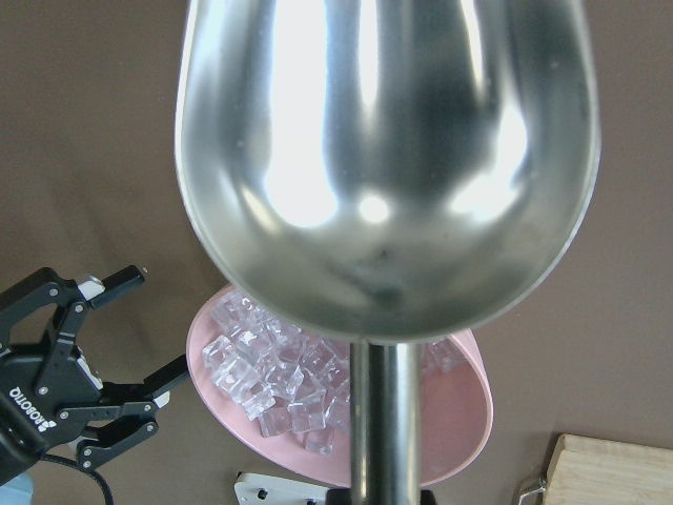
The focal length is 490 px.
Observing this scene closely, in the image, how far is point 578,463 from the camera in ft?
1.327

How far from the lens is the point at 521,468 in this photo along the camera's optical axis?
1.487 ft

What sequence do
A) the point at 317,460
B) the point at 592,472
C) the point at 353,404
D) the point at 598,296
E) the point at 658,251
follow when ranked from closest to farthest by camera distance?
the point at 353,404 < the point at 658,251 < the point at 598,296 < the point at 317,460 < the point at 592,472

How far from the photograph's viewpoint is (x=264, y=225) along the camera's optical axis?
127 mm

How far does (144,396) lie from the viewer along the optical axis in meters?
0.362

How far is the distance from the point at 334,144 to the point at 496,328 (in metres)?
0.283

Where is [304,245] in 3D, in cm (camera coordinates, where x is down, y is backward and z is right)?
(-0.1, -12.7, -0.9)

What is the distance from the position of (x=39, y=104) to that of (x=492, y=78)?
35.3cm

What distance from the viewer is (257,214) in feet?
0.417

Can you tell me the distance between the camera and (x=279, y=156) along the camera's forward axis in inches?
5.01

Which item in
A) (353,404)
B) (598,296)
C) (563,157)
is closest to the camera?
(353,404)

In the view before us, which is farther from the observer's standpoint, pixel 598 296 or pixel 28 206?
pixel 28 206

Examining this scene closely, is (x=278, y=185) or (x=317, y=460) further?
(x=317, y=460)

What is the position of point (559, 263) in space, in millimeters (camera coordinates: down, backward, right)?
(8, -324, 148)

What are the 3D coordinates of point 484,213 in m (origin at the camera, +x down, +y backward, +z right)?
(-0.010, -0.128, 0.038)

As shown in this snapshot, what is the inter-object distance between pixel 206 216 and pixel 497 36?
0.293 feet

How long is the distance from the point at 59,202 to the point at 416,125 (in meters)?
0.380

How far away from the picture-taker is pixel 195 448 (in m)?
0.572

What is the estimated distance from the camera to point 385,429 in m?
0.102

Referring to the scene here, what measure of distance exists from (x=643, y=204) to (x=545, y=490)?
0.946 feet

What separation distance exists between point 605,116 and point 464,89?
18.3cm

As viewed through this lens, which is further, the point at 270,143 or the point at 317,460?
the point at 317,460

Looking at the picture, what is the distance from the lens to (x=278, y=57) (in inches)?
4.94
